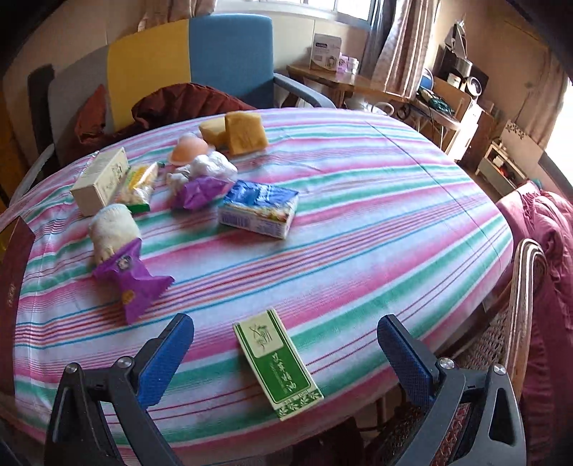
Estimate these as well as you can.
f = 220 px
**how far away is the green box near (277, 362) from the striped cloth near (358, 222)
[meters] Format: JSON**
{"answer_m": 0.177}

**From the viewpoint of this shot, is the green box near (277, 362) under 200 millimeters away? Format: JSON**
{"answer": true}

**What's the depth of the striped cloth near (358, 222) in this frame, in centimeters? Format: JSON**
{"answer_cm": 24.2}

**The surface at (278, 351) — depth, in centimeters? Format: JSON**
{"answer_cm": 13.4}

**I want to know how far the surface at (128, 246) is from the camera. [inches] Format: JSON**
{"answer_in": 6.3}

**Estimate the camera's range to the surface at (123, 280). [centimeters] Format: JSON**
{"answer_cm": 13.6}

